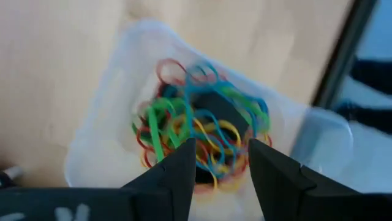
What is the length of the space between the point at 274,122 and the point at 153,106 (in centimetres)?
14.3

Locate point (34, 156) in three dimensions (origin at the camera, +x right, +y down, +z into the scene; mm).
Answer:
(-181, 49, 217)

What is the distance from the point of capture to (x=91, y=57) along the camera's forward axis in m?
0.207

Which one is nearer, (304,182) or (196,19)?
(304,182)

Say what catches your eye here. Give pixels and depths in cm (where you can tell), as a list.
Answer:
- dark block (214,107): 18.4 cm
- black rail (346,56): 22.8 cm
- clear bin (101,154)
- wooden desk (62,61): 20.5 cm

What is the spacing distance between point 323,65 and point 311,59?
0.68 inches

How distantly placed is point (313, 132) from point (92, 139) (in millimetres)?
260

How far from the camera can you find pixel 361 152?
0.821 feet

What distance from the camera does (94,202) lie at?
3.6cm

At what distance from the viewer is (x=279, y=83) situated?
22.9cm

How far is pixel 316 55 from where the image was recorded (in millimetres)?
228

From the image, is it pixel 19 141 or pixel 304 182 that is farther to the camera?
pixel 19 141

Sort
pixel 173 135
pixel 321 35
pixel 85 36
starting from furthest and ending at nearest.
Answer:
pixel 321 35, pixel 85 36, pixel 173 135

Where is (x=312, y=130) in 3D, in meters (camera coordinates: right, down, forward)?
(0.140, 0.022, 0.240)

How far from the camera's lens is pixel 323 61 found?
0.230m

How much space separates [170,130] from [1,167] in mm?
198

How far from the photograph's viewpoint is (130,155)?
22.6 cm

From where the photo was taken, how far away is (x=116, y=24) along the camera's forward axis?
0.669ft
